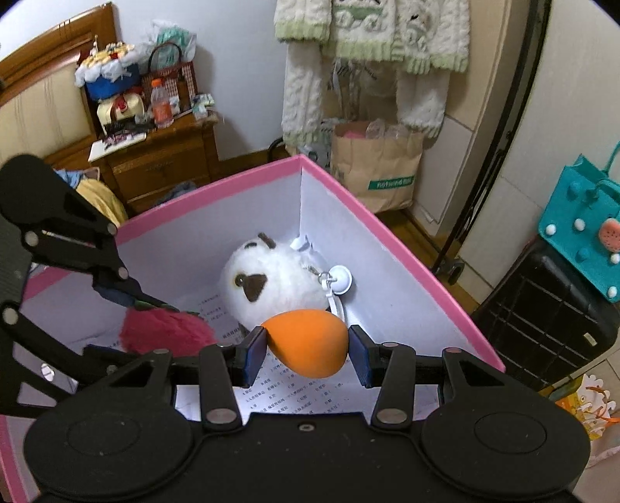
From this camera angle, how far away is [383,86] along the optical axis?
98.5 cm

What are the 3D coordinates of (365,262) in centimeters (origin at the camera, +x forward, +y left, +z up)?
(20.2, -4.3, 0.4)

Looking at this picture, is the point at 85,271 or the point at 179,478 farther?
the point at 85,271

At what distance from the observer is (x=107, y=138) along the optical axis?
2.512ft

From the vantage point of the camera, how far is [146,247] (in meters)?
0.20

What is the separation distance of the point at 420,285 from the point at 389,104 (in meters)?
1.15

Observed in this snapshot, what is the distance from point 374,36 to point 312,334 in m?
0.76

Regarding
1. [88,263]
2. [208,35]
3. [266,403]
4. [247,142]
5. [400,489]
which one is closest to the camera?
[400,489]

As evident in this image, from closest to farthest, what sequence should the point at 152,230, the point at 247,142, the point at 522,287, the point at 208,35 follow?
the point at 152,230, the point at 522,287, the point at 208,35, the point at 247,142

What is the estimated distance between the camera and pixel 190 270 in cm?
23.8

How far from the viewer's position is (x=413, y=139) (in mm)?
897

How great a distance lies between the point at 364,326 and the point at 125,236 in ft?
0.67

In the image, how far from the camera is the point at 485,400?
5.5cm

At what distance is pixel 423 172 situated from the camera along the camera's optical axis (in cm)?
110.1

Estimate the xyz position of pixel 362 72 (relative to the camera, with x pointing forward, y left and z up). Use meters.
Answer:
(1.016, -0.243, 0.842)

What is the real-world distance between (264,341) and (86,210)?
0.417 ft

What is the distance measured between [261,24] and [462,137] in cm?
96.6

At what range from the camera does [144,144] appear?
2.583ft

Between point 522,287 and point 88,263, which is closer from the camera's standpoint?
point 88,263

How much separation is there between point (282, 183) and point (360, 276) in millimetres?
97

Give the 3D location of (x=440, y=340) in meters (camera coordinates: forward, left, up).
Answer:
(0.157, -0.082, -0.043)

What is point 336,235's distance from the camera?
223 mm

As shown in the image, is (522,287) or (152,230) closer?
(152,230)
